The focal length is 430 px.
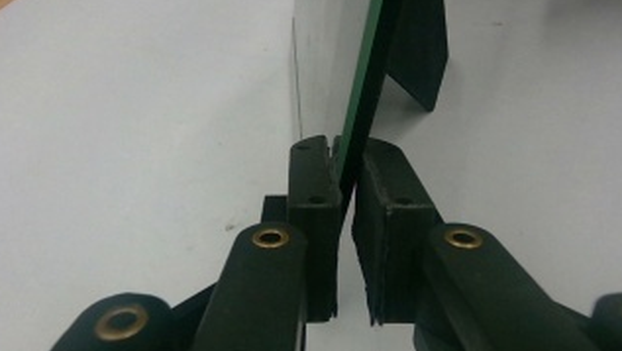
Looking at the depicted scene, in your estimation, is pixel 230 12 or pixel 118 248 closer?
pixel 118 248

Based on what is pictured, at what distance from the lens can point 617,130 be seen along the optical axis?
196 mm

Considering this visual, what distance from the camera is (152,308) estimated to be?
6.3cm

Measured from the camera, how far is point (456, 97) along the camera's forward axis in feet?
0.735

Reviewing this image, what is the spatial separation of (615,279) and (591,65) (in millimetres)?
125

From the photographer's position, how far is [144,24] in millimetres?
312

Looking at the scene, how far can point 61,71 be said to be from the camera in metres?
0.288

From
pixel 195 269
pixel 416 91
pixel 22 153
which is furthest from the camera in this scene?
pixel 22 153

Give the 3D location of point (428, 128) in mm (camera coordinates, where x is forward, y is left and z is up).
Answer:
(212, -59, 23)

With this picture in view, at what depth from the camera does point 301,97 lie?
221mm

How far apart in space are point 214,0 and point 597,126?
0.261 metres

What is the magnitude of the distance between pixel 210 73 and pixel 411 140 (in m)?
0.131

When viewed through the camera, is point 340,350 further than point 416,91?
No

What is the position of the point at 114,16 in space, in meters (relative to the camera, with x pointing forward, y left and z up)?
(0.324, 0.147, 0.119)

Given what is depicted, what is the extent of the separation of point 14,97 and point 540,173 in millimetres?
310

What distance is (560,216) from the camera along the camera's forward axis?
0.566 feet

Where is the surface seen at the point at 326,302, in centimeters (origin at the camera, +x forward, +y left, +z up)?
(8.7, -0.3, -2.6)

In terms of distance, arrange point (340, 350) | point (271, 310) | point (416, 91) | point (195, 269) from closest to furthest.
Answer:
point (271, 310), point (340, 350), point (195, 269), point (416, 91)

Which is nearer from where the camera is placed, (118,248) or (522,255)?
(522,255)

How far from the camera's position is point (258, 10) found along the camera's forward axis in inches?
11.97

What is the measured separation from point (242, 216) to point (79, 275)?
2.98 inches

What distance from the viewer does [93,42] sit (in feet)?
1.004
